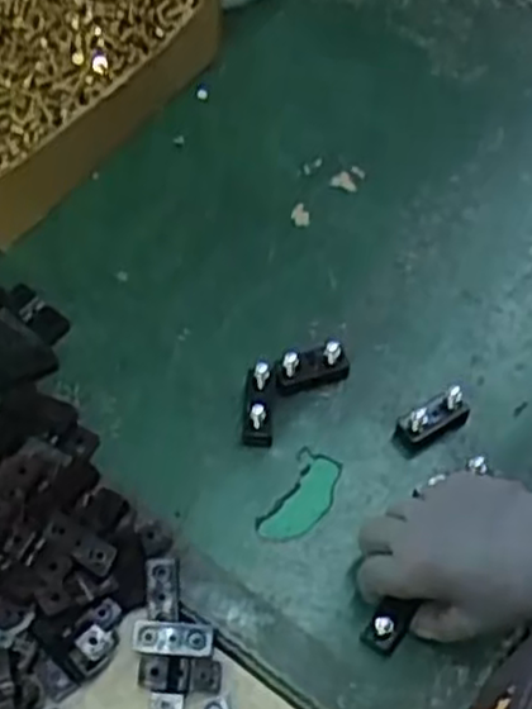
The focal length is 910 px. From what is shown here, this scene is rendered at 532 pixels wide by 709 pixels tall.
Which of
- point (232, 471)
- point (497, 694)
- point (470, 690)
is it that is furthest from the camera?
point (232, 471)

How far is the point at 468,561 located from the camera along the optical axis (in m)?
0.492

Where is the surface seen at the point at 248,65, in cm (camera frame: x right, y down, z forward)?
(-1.4, -22.1, 74.5)

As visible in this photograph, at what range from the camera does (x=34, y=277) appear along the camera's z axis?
2.211 ft

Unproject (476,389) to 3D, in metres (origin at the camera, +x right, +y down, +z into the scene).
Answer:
(0.149, 0.026, 0.653)

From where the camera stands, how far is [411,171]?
0.740 metres

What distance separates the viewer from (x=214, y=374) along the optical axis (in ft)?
2.130

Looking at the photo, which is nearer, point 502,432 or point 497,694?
point 497,694

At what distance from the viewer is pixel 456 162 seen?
757 mm

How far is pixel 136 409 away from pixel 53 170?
6.94 inches

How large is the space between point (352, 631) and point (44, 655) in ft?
0.632

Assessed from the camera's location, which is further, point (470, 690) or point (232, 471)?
point (232, 471)

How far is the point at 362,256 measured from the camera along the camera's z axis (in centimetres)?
69.7

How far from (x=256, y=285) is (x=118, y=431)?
151 millimetres

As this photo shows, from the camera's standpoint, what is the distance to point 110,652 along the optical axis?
54.5cm

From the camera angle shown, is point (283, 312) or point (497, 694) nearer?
point (497, 694)

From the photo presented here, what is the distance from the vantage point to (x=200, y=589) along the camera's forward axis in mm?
569

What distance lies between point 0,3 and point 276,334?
0.310m

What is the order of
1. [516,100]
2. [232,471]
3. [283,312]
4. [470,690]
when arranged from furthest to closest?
[516,100] > [283,312] > [232,471] > [470,690]

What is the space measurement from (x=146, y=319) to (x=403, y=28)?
35.7 centimetres

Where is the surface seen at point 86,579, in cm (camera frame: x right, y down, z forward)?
(-11.1, 13.9, 55.1)

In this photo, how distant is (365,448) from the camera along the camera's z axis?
626mm

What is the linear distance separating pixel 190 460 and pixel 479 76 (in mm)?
416
